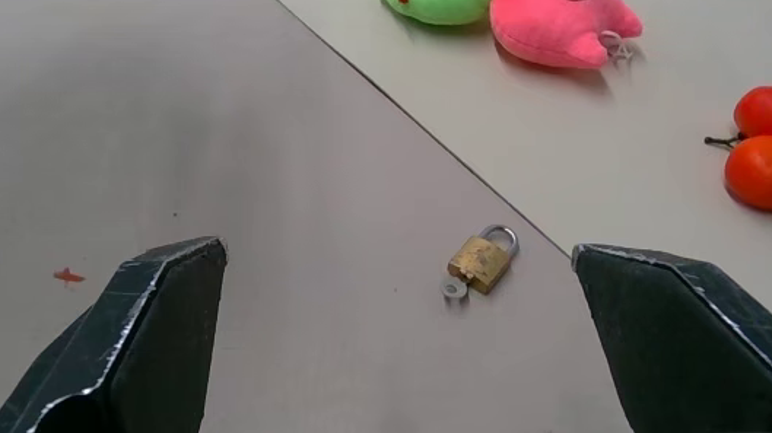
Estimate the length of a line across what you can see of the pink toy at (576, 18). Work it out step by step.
Physical span ≈ 10.1 cm
Opposite edges: (490, 16), (639, 20)
Span in the image = √((639 - 490)² + (20 - 16)²) = 149 px
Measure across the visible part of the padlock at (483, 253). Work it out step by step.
Physical span ≈ 2.3 cm
Opposite edges: (467, 241), (505, 269)
Span in the image = √((505 - 467)² + (269 - 241)²) = 47 px
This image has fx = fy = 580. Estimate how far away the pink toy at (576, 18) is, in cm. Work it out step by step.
Depth = focal length × physical span / span in the image = 580 × 10.1 / 149 = 39.3 cm
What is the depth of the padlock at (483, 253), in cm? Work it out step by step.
Depth = focal length × physical span / span in the image = 580 × 2.3 / 47 = 28.4 cm
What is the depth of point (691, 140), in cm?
35.0
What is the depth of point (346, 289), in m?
0.276
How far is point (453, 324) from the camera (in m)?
0.263
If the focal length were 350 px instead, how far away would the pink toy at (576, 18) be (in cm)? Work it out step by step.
Depth = focal length × physical span / span in the image = 350 × 10.1 / 149 = 23.7 cm
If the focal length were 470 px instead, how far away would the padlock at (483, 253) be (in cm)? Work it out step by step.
Depth = focal length × physical span / span in the image = 470 × 2.3 / 47 = 23.0 cm
